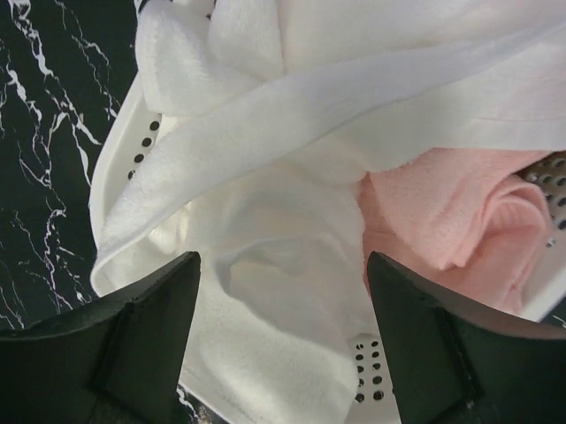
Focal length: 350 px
Along the tool's pointing axis, how far past the tip is the white towel at 289,97 (inches)? -> 1.9 inches
